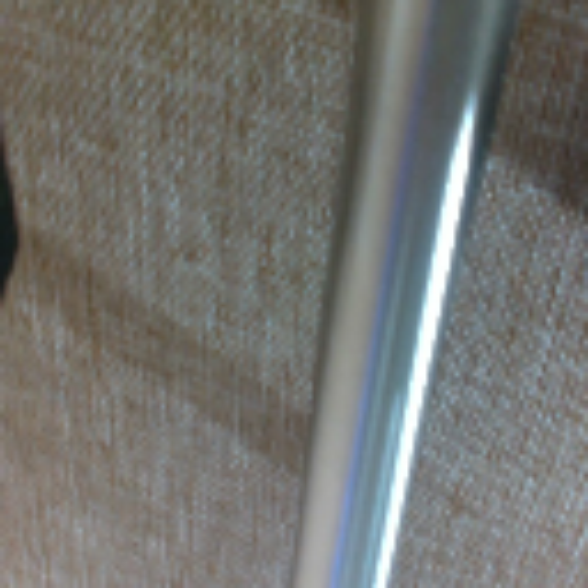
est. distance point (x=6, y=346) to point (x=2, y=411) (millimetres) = 11
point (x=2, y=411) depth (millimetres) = 99
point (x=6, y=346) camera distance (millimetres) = 93
